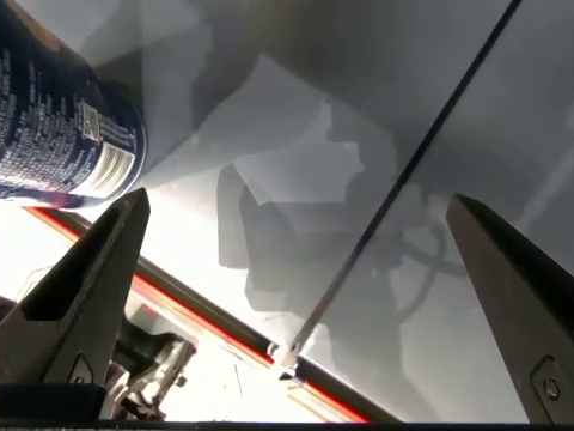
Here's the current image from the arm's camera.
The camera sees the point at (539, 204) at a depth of 205 mm.
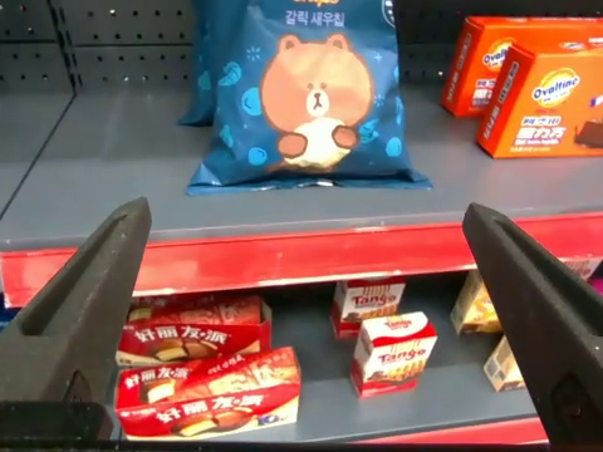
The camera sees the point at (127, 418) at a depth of 486 mm.
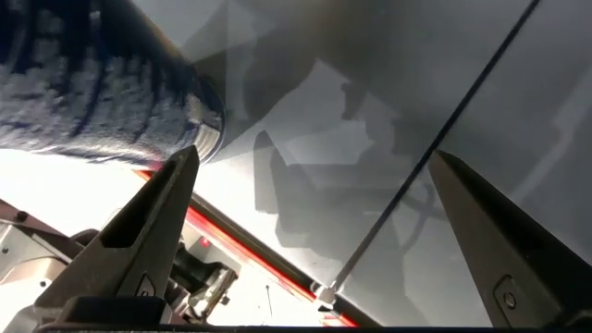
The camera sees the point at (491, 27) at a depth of 208 mm.
